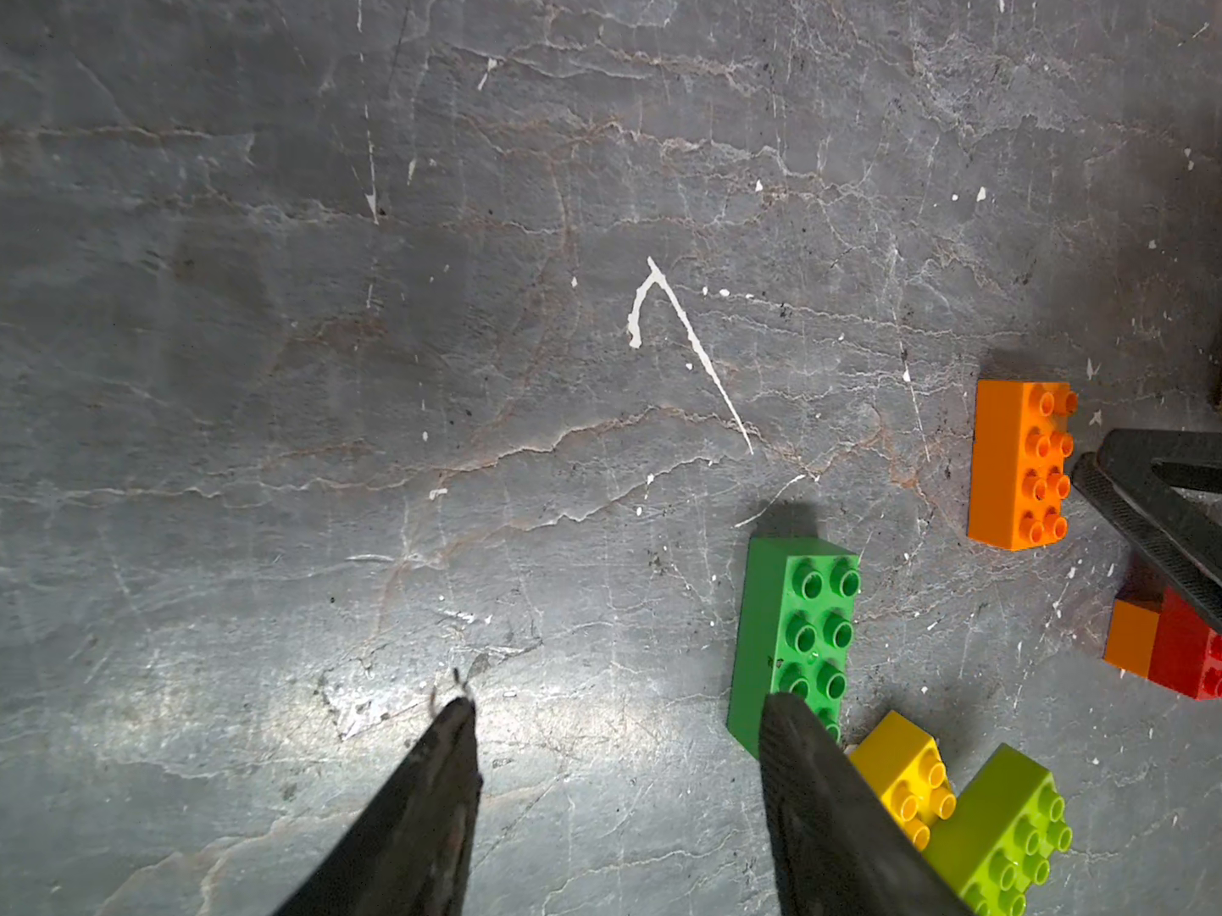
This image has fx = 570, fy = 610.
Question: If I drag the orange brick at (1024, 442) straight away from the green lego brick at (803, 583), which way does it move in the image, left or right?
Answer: right

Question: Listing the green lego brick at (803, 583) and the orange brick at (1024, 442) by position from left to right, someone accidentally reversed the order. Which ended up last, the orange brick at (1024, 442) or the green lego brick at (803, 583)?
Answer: the green lego brick

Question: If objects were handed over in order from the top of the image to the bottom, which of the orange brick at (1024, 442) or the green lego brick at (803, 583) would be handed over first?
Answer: the orange brick

